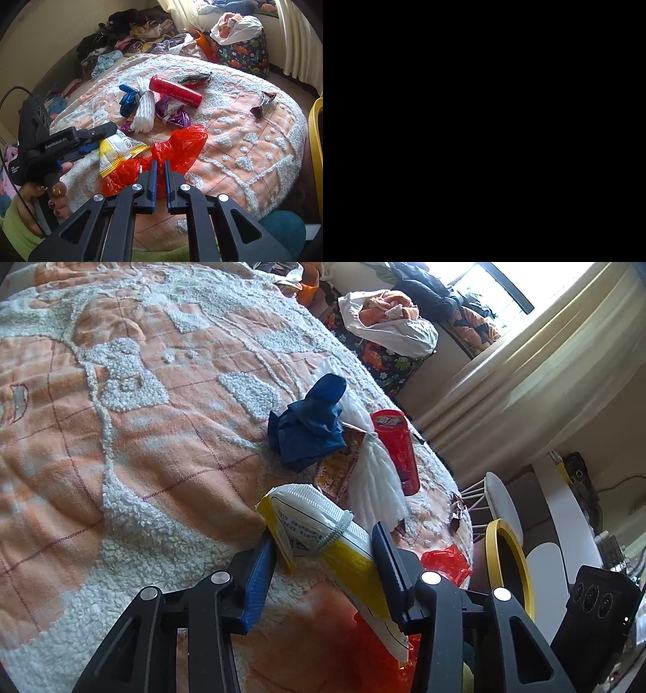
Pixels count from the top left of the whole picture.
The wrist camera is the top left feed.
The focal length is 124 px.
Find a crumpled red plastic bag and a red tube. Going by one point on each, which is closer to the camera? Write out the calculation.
Crumpled red plastic bag: pixel (182, 145), depth ≈ 12.2 cm
Red tube: pixel (175, 92), depth ≈ 19.5 cm
Depths: 12.2 < 19.5
Answer: crumpled red plastic bag
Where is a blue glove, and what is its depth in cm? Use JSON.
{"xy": [127, 99], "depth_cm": 22.1}
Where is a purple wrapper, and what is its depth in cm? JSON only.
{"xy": [173, 117], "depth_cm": 20.0}
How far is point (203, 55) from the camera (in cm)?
117.3
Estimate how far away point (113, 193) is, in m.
0.117
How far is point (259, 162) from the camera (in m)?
0.115
